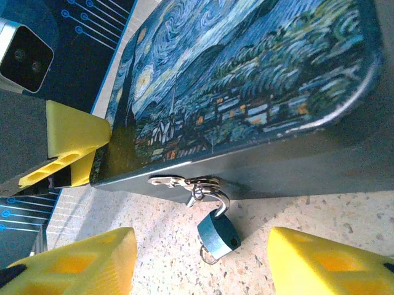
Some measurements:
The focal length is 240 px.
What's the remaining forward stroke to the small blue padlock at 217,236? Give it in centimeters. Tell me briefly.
3 cm or so.
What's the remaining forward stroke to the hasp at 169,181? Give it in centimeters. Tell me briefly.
2 cm or so.
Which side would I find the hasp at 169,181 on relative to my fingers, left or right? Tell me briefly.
Left for the hasp at 169,181.
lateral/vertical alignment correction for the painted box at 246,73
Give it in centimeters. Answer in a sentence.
Go 1 cm to the right and 6 cm up.
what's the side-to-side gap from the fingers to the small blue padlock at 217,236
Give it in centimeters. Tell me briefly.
Best guess: 1 cm to the right.
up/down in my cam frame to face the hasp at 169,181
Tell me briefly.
Up from the camera's view.
